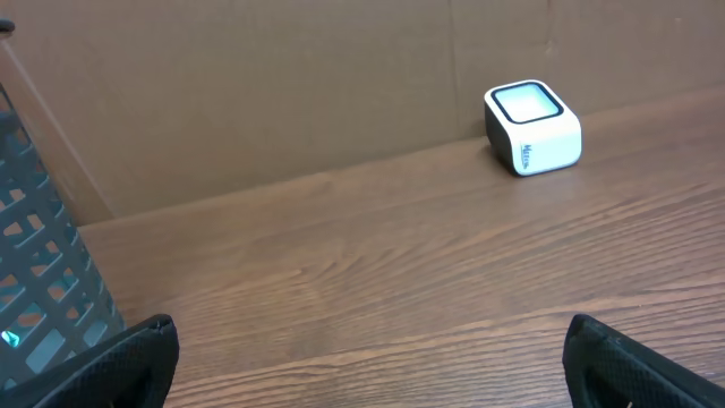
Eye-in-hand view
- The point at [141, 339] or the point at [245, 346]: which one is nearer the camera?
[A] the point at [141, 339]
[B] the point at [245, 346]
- A
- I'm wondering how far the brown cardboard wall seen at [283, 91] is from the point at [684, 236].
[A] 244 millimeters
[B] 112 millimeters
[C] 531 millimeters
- C
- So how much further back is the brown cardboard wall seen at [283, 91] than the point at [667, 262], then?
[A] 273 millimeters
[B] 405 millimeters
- A
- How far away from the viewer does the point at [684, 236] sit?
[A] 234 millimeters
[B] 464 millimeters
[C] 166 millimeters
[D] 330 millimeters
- D
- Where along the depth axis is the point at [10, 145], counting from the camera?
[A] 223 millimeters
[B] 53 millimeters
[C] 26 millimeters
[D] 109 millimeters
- A
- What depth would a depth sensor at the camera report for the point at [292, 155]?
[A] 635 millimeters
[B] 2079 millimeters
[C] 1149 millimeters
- A
